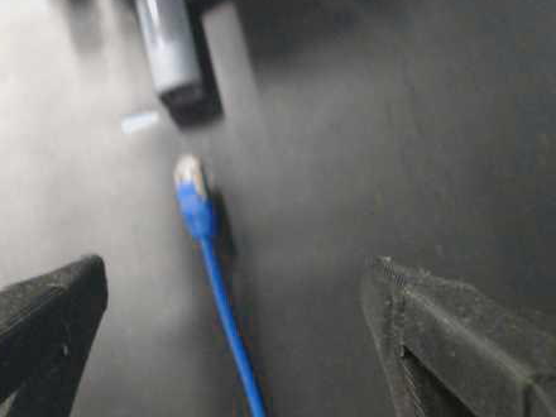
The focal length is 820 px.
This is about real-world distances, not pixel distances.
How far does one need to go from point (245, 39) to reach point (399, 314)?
10.63 inches

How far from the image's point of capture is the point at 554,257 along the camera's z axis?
324 mm

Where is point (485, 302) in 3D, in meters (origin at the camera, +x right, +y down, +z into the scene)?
(0.030, 0.013, 0.119)

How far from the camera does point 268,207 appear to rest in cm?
35.2

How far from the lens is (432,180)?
1.130 feet

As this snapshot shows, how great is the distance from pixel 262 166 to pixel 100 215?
7.6cm

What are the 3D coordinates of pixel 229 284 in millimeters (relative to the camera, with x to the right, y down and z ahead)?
(-20, 32, 341)

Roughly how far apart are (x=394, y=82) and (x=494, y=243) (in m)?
0.085

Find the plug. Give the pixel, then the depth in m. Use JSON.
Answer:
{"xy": [191, 191], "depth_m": 0.342}

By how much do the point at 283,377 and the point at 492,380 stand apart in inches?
9.02

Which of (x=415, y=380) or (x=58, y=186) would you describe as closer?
(x=415, y=380)

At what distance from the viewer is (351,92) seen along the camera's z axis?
367 millimetres

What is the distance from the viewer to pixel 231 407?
0.320m

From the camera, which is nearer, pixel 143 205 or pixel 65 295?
pixel 65 295

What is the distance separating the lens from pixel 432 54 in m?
0.368

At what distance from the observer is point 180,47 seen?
0.365 m

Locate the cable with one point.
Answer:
(234, 350)

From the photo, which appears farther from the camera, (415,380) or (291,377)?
(291,377)

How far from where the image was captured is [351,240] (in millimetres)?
340
